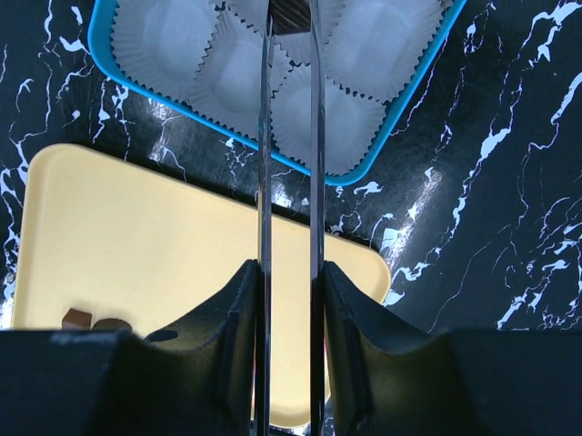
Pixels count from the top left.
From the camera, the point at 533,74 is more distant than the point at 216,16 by 4.1 cm.
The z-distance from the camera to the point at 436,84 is 26.3 cm.
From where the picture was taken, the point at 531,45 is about 25.4 cm away.
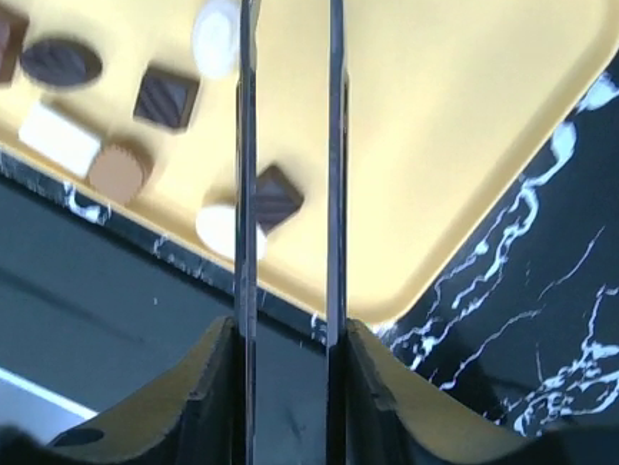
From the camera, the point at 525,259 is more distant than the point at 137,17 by 5.6 cm.
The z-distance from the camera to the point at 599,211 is 31.1 cm.
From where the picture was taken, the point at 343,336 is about 12.8 cm away.
